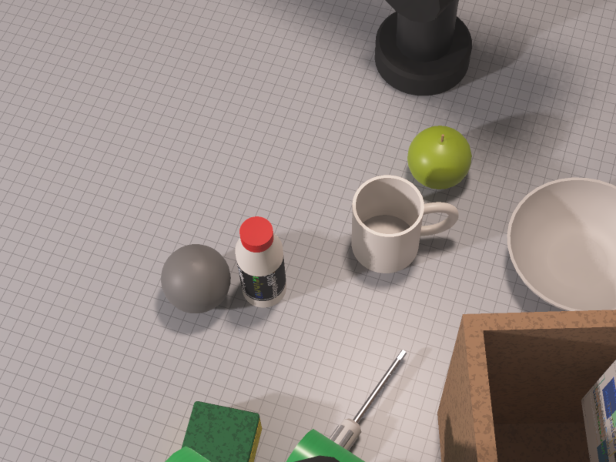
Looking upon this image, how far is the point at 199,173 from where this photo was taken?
107.6cm

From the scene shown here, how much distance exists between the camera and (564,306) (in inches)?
37.24

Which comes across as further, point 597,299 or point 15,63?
point 15,63

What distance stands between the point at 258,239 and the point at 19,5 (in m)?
0.496

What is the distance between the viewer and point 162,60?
115.1 cm

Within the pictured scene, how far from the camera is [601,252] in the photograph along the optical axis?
3.325 feet

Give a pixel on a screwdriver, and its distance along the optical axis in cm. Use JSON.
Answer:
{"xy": [352, 426], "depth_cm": 91.7}

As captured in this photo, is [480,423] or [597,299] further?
[597,299]

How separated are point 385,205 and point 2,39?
49.3 cm

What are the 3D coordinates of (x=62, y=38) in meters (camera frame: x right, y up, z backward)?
(-0.281, 0.220, -1.169)

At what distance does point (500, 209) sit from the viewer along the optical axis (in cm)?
104.5

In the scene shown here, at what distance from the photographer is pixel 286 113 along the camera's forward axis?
111.0 cm

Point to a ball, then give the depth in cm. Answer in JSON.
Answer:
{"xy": [195, 279], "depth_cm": 94.5}

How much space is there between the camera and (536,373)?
0.822 meters

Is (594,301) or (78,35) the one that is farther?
(78,35)

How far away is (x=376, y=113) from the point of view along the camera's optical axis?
110.7 cm

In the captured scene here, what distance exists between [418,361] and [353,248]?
133mm

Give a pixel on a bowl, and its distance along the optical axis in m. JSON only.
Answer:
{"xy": [567, 243], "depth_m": 1.019}

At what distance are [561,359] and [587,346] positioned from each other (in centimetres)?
2.8

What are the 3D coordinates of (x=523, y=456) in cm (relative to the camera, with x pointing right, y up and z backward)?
(19.3, -20.3, -91.7)

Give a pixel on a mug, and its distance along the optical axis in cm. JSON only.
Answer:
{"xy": [393, 215], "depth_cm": 104.0}
